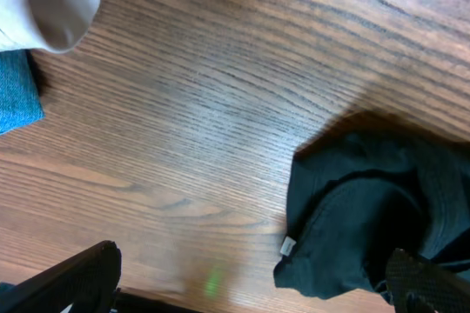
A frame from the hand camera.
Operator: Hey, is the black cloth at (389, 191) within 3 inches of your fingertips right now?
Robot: no
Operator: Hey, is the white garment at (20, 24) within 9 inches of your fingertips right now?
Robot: yes
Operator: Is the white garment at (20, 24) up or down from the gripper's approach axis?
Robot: up
